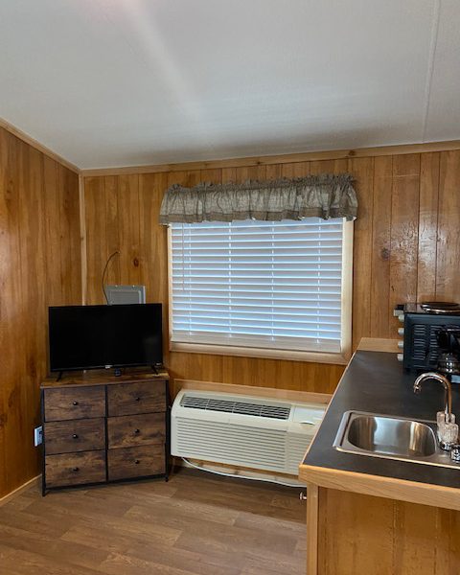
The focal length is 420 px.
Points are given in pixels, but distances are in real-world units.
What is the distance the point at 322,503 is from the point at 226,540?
53.2 inches

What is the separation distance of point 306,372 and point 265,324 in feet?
1.44

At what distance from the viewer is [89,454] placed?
2914mm

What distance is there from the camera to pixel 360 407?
5.69ft

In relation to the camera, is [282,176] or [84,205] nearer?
[282,176]

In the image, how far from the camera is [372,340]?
279 cm

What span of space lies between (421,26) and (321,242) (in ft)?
4.75

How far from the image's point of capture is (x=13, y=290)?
2.82 meters

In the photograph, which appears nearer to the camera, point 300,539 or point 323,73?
point 323,73

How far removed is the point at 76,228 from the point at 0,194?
0.76 meters

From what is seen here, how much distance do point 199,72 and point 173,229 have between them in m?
1.38

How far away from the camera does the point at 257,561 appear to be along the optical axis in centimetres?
223

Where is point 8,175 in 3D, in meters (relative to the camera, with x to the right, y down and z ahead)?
(-1.45, -0.73, 2.75)

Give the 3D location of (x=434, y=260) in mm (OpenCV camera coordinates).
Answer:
(1270, -169, 2623)

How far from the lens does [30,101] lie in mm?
2404

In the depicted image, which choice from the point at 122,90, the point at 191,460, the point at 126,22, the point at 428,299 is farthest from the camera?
the point at 191,460

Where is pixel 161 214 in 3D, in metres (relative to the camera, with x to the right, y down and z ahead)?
(-0.51, -0.55, 3.16)

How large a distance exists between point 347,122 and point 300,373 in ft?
5.44

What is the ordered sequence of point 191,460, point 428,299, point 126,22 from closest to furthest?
point 126,22 < point 428,299 < point 191,460

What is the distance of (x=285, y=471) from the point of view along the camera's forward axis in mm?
2812

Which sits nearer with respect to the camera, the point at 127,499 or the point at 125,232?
the point at 127,499

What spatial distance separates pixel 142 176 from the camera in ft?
10.8

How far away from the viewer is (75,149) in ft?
9.99
